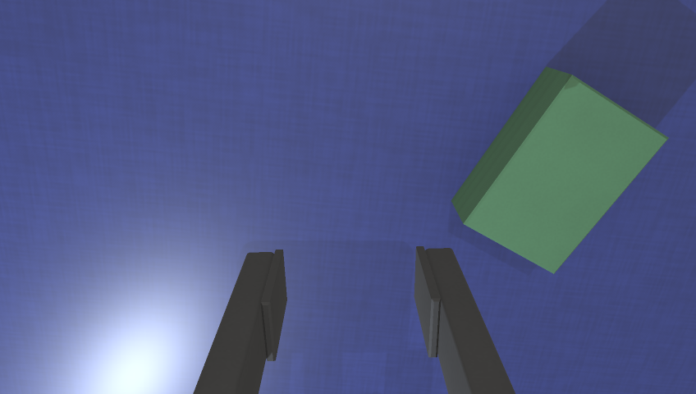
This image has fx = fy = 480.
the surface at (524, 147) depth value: 15.3 cm
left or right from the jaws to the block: right
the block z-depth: 15.6 cm
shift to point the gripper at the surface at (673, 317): 13.8 cm right, then 5.7 cm down
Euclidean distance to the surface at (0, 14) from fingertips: 14.6 cm
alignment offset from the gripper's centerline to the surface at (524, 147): 5.6 cm right, then 2.4 cm up
